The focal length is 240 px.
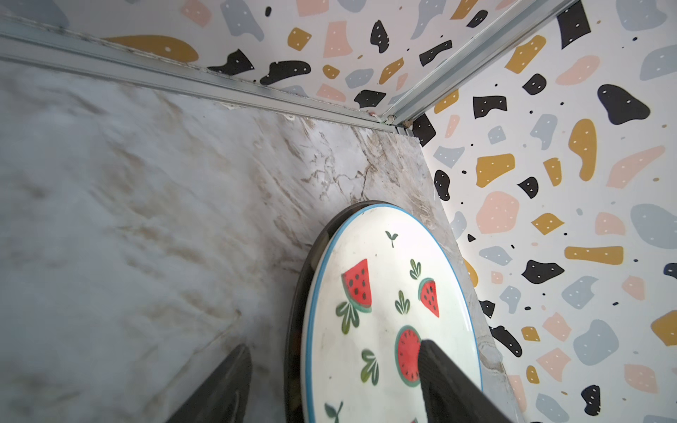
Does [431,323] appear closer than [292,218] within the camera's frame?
No

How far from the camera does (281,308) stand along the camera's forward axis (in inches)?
5.83

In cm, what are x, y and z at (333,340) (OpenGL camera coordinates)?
(-0.1, -6.5, -13.9)

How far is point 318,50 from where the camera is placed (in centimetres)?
24.8

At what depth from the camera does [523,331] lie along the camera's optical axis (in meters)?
0.359

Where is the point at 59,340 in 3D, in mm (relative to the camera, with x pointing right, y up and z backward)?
(-103, -41, -88)

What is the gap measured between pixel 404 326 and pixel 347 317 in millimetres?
64

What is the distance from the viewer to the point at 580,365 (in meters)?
0.321

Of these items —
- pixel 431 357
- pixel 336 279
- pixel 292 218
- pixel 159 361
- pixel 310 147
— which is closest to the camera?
pixel 431 357

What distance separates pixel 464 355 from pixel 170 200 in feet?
0.861

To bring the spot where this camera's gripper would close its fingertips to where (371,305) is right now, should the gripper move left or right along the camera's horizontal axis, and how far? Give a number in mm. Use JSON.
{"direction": "right", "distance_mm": 27}

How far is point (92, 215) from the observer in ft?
0.344

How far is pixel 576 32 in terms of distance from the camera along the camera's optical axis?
0.904 feet

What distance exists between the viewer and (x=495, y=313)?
14.99 inches

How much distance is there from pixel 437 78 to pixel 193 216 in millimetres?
378

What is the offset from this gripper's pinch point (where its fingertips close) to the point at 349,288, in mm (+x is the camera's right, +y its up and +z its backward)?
(11, 9, -66)

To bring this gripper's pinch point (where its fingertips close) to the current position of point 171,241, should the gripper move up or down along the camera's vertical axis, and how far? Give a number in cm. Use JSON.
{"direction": "up", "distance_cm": 4.2}

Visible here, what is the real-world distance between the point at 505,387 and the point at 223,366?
40.8 cm

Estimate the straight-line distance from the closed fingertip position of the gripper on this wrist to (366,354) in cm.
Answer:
7.0

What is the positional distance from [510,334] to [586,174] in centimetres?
23.6

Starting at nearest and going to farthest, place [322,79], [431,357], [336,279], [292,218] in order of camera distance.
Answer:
[431,357] < [336,279] < [292,218] < [322,79]

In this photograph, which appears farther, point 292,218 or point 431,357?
point 292,218

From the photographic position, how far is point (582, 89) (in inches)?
11.01

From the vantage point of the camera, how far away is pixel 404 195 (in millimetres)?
297

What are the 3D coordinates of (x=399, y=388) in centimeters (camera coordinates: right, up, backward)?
(4.5, -10.8, -16.5)

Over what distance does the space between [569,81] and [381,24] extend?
0.240m

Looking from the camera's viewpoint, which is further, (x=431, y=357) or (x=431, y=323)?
(x=431, y=323)
